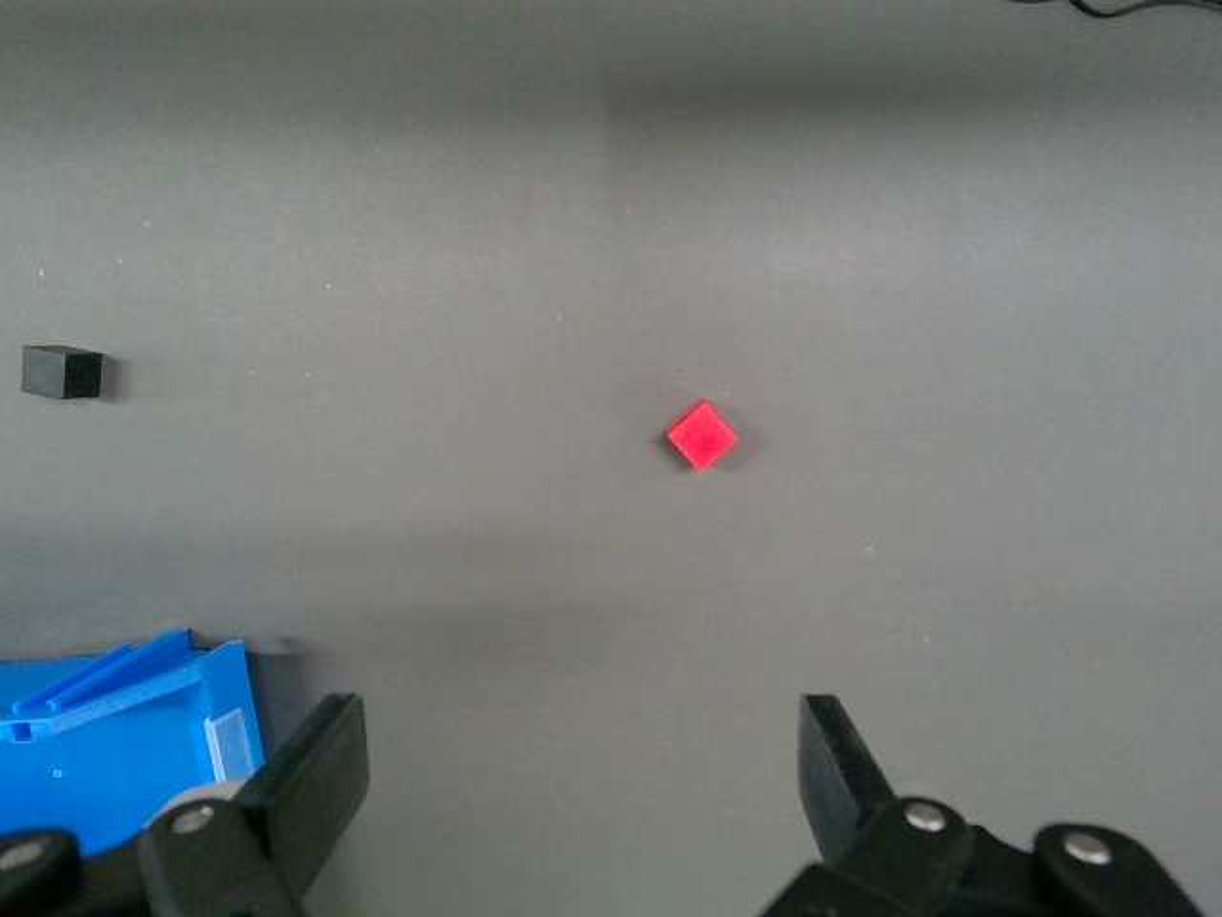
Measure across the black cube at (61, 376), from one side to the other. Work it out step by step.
Actual size ≈ 3.9 cm
Edges: (60, 397), (65, 346)
Size in the image = √((65 - 60)² + (397 - 346)²) = 51 px
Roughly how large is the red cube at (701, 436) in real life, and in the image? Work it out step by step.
Actual size ≈ 4.1 cm
Edges: (683, 415), (721, 458)
Size in the image = √((721 - 683)² + (458 - 415)²) = 57 px
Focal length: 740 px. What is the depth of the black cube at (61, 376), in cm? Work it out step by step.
Depth = focal length × actual size / size in the image = 740 × 3.9 / 51 = 56.6 cm
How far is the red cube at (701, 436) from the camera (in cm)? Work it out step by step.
Depth = focal length × actual size / size in the image = 740 × 4.1 / 57 = 53.2 cm
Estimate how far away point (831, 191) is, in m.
0.527
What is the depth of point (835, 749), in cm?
12.5
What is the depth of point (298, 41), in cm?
53.4
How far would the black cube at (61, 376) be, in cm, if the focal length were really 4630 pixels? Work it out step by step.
Depth = focal length × actual size / size in the image = 4630 × 3.9 / 51 = 354.1 cm
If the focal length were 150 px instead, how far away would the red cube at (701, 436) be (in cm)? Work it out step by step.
Depth = focal length × actual size / size in the image = 150 × 4.1 / 57 = 10.8 cm
